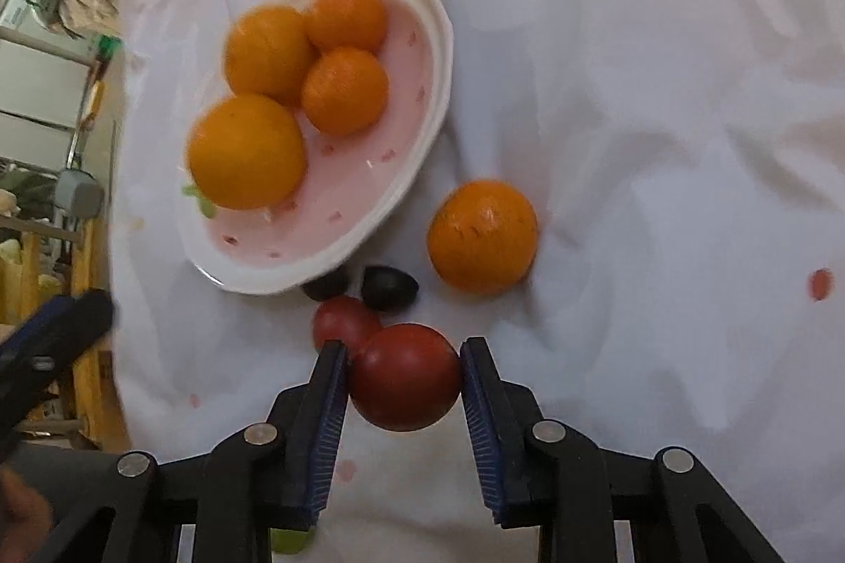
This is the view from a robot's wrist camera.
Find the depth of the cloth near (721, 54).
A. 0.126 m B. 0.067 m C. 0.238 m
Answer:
A
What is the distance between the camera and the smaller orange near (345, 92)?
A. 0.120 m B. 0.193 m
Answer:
B
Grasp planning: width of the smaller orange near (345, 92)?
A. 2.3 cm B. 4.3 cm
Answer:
B
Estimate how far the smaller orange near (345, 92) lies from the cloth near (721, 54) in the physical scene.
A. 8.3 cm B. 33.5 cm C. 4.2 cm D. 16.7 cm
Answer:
D
